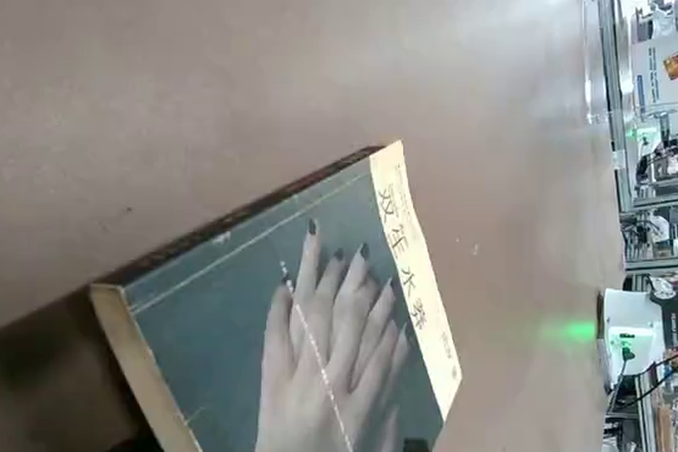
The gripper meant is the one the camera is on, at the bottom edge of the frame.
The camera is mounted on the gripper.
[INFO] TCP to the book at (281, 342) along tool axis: 1.1 centimeters
